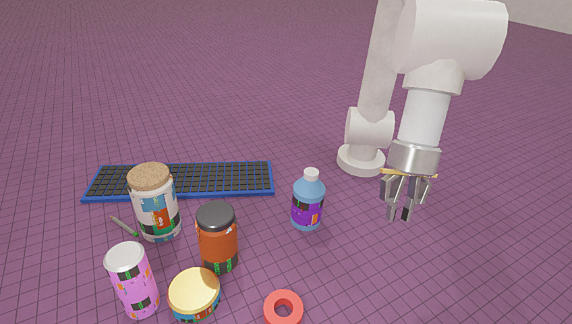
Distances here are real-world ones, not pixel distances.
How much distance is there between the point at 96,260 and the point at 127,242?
0.188m

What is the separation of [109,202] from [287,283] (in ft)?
1.452

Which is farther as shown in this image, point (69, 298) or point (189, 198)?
point (189, 198)

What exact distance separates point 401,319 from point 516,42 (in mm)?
2430

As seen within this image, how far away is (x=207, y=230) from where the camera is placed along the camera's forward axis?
49.3 cm

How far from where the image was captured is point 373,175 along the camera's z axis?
32.40 inches

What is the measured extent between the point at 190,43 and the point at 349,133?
51.91 inches

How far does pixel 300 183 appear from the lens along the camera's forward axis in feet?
2.028

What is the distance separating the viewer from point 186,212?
68.8 cm

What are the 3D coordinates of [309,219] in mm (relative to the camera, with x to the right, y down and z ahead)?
(48, 118, 641)

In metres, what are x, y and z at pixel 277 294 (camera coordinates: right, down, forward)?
(-0.014, 0.224, 0.521)

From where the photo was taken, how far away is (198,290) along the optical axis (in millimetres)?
502

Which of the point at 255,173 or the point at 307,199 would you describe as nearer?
the point at 307,199

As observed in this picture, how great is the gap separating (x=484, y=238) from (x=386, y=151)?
0.352 metres

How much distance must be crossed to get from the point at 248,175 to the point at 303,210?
0.210 meters

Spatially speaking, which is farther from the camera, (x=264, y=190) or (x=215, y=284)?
(x=264, y=190)

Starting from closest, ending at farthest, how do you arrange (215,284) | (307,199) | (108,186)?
(215,284) → (307,199) → (108,186)

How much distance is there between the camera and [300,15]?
2.527m

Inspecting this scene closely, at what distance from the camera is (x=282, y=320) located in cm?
48.6

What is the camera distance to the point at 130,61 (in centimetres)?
144.4

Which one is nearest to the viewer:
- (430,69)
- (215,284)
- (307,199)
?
(430,69)

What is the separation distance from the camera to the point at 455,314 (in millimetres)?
529

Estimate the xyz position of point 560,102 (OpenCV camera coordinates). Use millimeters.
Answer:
(1175, -252, 1319)
